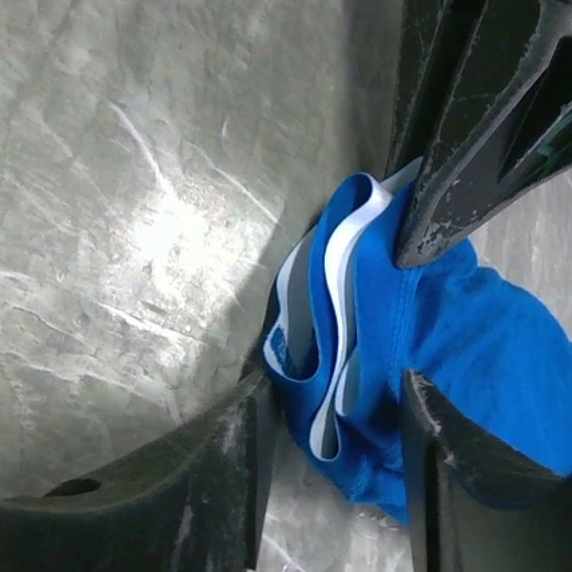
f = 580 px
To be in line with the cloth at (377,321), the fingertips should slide 10 millimeters to the right.
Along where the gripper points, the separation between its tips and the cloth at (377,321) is 19 millimeters.
